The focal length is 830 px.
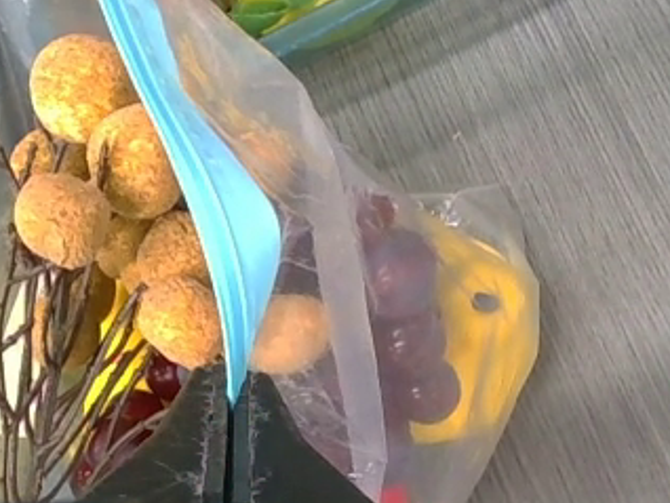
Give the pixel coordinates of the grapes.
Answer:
(399, 285)

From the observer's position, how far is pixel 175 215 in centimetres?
18.5

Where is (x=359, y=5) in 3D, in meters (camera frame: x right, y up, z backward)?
(0.008, 0.088, -0.301)

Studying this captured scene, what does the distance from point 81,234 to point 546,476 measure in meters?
0.225

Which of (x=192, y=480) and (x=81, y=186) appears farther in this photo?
(x=81, y=186)

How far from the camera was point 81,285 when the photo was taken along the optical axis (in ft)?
0.598

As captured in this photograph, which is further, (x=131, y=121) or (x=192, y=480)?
(x=131, y=121)

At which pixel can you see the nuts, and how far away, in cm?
(81, 85), 18.3 cm

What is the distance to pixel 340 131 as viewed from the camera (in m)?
0.375

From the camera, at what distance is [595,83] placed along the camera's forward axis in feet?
1.126

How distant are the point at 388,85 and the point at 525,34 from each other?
6.0 centimetres

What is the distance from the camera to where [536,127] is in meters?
0.348

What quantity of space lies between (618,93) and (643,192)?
0.041 m

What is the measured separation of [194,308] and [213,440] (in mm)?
72

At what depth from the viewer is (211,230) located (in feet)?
0.406

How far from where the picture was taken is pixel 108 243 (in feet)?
0.598

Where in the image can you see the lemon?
[489,337]

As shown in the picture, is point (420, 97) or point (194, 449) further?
point (420, 97)

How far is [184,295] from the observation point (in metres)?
0.175

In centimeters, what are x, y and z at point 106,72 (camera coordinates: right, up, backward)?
(-5.2, 4.1, -18.5)
